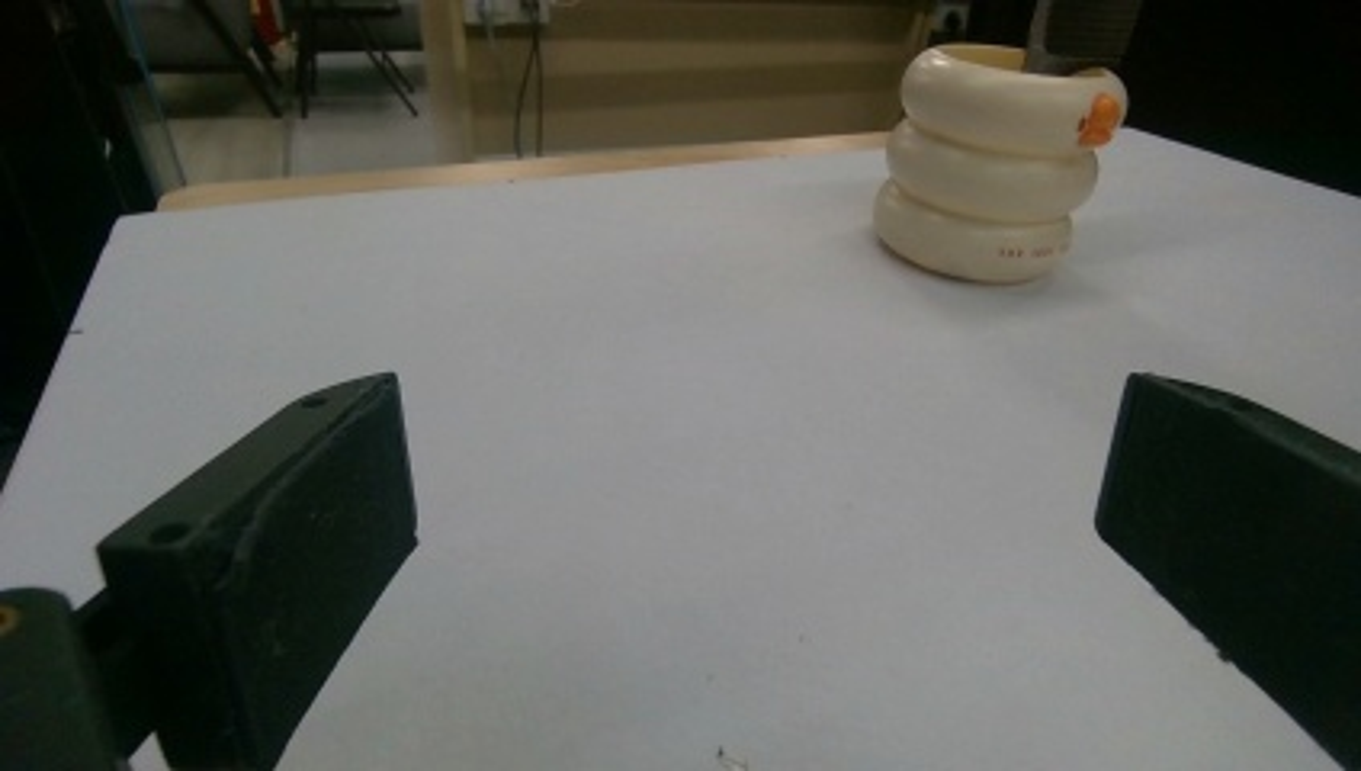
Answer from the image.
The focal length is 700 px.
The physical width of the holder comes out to 98mm.
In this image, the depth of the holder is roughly 320mm.
